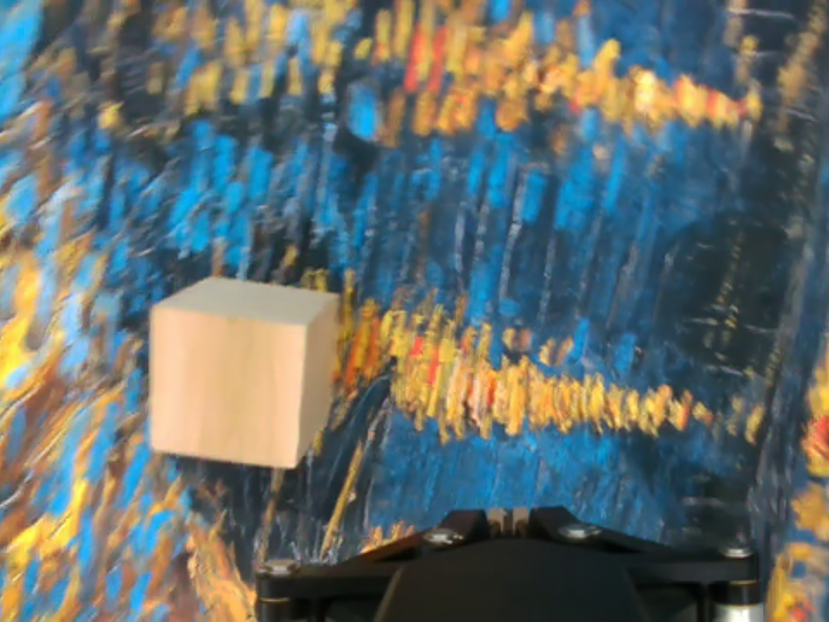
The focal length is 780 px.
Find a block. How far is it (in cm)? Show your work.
Pixel: (244, 334)
Endpoints: (150, 361), (332, 382)
Size in pixels = sqrt((332 - 150)^2 + (382 - 361)^2) = 183 px
Real size ≈ 7.8 cm
Depth = focal length * real size / size in pixels = 780 * 7.8 / 183 = 33.2 cm
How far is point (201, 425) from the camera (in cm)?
31.2
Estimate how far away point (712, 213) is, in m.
0.35
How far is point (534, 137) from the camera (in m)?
0.34
